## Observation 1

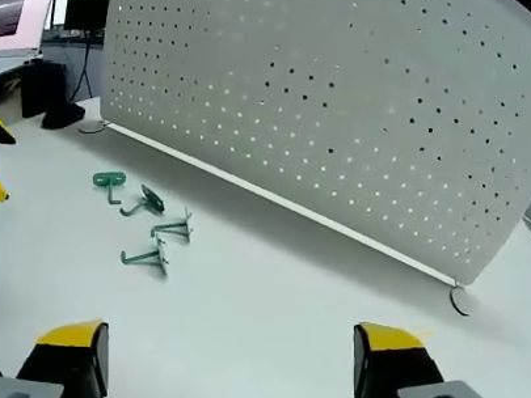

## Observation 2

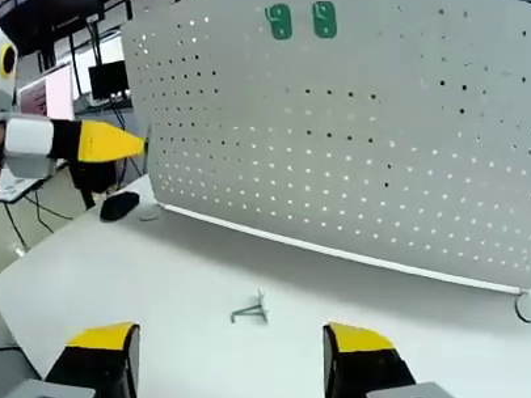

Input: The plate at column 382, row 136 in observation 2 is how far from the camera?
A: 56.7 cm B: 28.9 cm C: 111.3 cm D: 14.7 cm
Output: B: 28.9 cm
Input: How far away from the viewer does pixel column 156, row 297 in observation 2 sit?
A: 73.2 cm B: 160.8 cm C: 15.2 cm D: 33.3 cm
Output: D: 33.3 cm
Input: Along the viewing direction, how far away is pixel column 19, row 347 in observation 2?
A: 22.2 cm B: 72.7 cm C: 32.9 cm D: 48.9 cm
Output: A: 22.2 cm
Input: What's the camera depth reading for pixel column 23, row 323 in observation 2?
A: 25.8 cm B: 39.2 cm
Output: A: 25.8 cm
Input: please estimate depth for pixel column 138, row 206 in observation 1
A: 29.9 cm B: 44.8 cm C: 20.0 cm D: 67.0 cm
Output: A: 29.9 cm
